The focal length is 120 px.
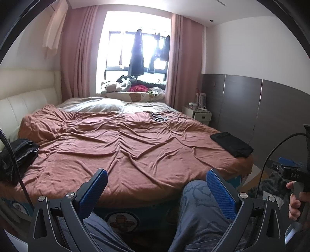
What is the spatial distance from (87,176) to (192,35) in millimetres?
2520

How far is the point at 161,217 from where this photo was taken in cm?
44.0

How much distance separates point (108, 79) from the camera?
7.170 feet

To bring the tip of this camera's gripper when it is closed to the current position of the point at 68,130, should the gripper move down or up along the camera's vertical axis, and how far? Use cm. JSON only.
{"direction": "up", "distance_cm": 6.5}

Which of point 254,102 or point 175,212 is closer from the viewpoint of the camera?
point 175,212

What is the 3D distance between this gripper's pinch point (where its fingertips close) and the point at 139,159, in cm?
42.3

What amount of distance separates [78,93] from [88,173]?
5.337 ft

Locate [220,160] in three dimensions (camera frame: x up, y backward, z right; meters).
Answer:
(-0.142, -0.561, 0.345)

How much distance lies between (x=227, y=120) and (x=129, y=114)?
1.457 m

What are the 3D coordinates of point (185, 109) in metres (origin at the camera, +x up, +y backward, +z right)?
(0.437, -2.027, 0.514)

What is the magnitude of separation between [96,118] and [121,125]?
341 millimetres

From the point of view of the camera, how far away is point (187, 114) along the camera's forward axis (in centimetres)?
196.2

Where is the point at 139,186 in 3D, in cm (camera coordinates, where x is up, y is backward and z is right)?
(-17.9, -38.2, -5.7)

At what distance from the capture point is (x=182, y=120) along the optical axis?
3.683ft

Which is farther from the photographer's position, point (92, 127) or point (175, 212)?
point (92, 127)

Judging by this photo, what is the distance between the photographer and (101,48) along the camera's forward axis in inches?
58.97

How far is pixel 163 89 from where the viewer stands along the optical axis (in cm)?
213.7

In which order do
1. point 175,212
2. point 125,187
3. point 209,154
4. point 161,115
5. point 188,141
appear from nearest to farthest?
point 125,187 < point 175,212 < point 209,154 < point 188,141 < point 161,115

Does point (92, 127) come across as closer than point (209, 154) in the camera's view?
No

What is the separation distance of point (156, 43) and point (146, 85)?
94.0cm

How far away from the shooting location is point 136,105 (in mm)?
1644

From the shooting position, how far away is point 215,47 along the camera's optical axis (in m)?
1.561

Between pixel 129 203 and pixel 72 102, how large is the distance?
1.388m

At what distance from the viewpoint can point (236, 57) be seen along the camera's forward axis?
1239 millimetres

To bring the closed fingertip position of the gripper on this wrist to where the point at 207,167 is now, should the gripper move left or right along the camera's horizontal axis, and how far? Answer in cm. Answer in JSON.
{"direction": "right", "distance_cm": 24.2}

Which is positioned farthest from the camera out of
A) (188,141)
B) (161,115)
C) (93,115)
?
(161,115)

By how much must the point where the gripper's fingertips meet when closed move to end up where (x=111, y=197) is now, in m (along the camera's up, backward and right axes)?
(-0.172, -0.198, -0.143)
